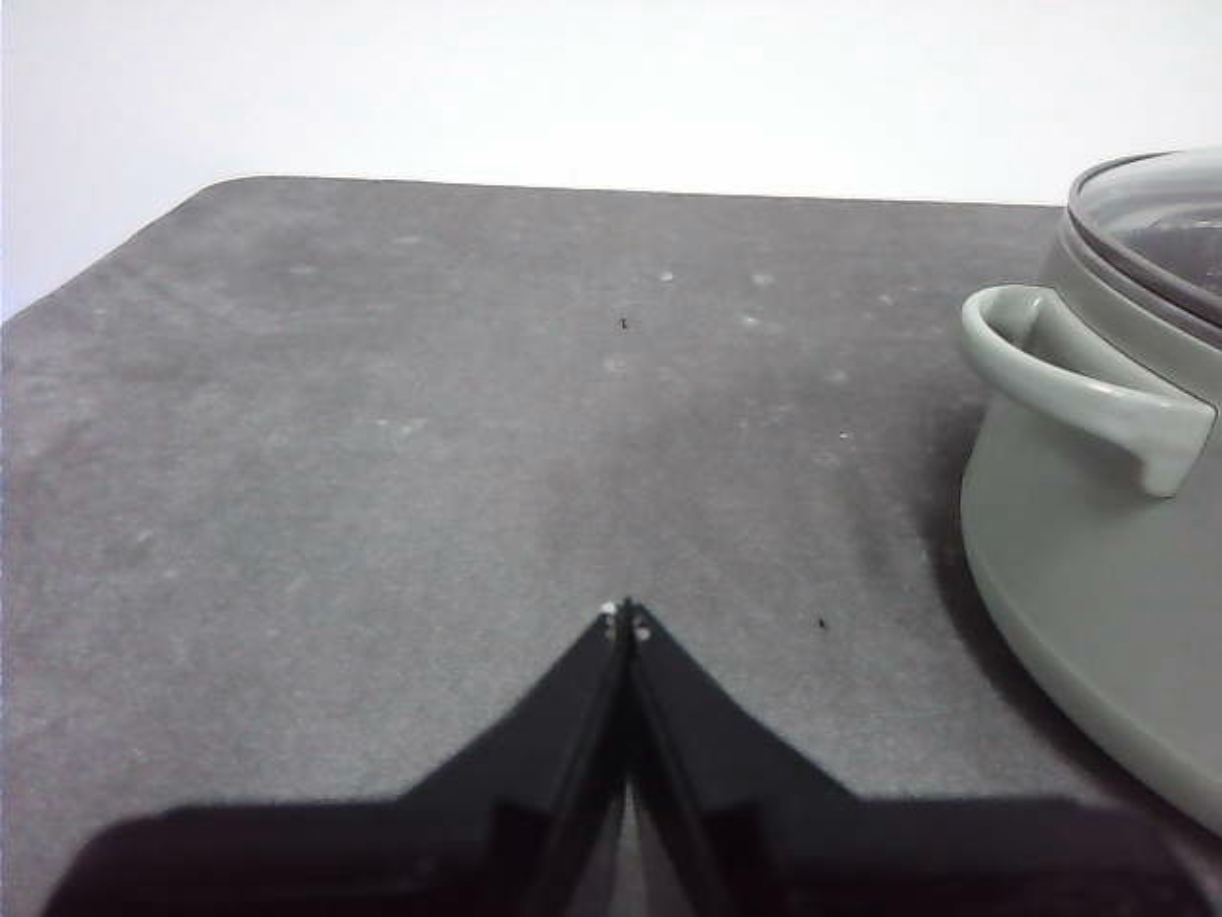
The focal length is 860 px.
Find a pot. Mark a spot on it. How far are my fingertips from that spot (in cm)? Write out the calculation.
Where the fingertips would meet: at (624, 634), depth: about 13.3 cm
Pot: at (1117, 497), depth: about 21.8 cm
Ahead = object depth - fingertip depth = 21.8 - 13.3 = 8.5 cm
Right of the fingertips: about 12.3 cm
Down from the fingertips: about -1.7 cm
Straight-line distance = sqrt(ahead^2 + right^2 + down^2) = sqrt(8.5^2 + 12.3^2 + (-1.7)^2) = 15.0 cm
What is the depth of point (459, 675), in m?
0.28
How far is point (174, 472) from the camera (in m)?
0.37
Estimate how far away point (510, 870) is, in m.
0.06
